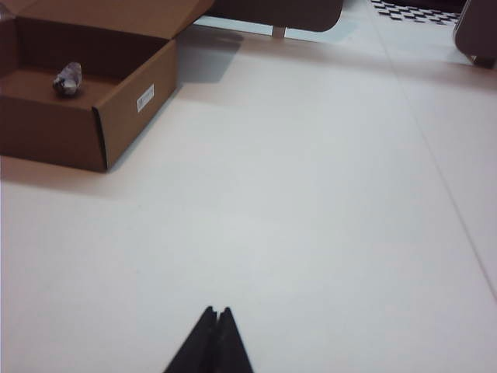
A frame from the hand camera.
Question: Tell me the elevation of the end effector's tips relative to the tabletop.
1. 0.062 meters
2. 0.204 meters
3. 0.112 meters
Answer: 3

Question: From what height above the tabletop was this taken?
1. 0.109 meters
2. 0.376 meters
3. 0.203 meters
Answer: 3

